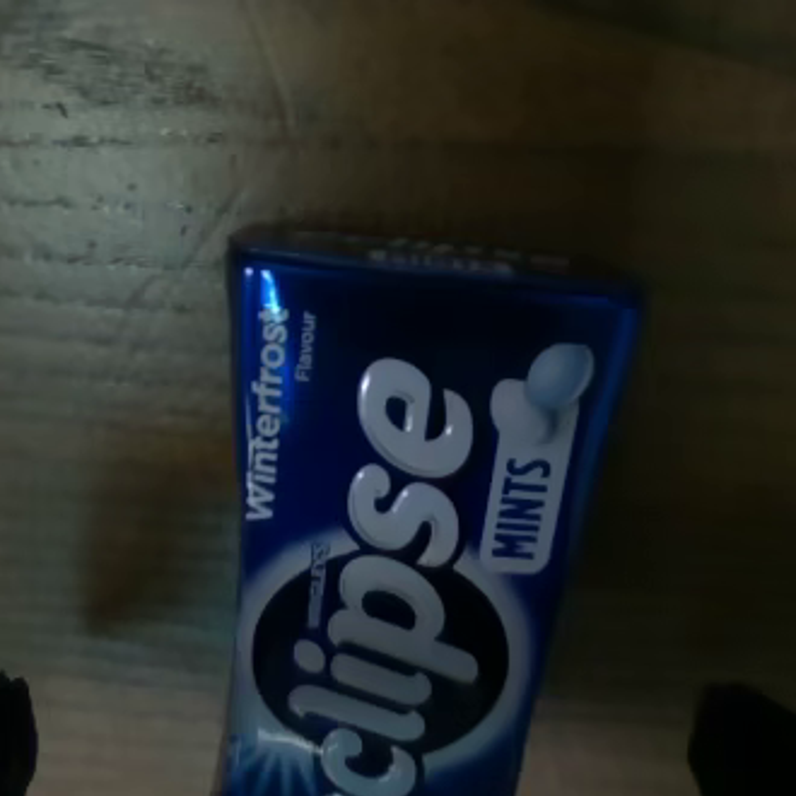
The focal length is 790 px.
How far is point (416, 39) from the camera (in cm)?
8.2
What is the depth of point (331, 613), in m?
0.078
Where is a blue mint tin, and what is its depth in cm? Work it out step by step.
Position in the image: (425, 601)
Edges: (243, 548), (571, 560)
Size in the image = √((571 − 243)² + (560 − 548)²) = 328 px
Real size ≈ 3.2 cm
Distance = focal length × real size ÷ size in the image = 790 × 3.2 ÷ 328 = 7.7 cm
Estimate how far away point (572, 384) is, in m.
0.070
